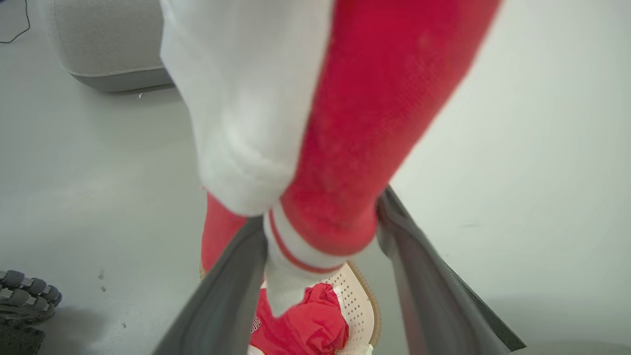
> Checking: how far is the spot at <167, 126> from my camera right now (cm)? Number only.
55.9
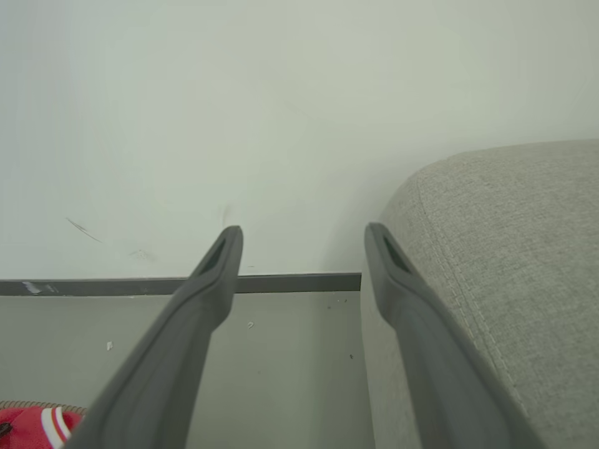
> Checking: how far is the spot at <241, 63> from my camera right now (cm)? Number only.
33.1
